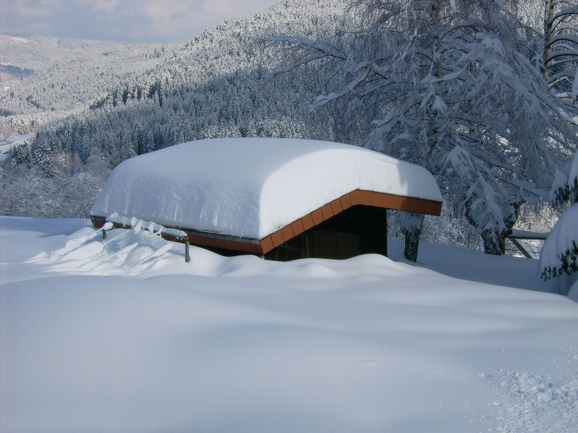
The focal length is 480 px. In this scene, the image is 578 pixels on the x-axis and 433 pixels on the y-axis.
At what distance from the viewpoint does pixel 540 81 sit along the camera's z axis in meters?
10.8

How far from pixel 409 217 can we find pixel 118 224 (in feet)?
20.3

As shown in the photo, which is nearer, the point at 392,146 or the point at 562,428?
the point at 562,428

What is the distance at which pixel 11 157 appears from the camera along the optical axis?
210 ft

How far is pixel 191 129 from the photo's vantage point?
7388 cm

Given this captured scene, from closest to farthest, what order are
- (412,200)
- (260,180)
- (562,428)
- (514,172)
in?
(562,428) < (260,180) < (412,200) < (514,172)

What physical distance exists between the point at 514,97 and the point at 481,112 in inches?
27.2

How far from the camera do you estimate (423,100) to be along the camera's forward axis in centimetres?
962

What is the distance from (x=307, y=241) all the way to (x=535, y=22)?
12454mm

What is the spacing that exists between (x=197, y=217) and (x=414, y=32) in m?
6.06

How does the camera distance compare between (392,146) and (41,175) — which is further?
(41,175)

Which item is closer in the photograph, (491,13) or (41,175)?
(491,13)

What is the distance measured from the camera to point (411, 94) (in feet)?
33.7

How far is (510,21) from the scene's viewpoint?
10367 millimetres

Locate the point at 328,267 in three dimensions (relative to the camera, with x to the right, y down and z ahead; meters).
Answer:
(0.60, 0.78, 7.36)

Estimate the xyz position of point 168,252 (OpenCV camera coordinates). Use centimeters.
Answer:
(-185, 55, 733)

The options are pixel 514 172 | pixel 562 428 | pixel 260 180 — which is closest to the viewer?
pixel 562 428

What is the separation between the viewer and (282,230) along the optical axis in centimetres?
736

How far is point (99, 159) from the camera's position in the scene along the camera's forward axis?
71.4m

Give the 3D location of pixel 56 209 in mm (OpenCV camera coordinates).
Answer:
(-18389, -525, 37750)

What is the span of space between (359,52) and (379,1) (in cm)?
118

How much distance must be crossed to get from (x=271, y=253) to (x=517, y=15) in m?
7.97

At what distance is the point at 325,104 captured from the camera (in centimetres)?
1180
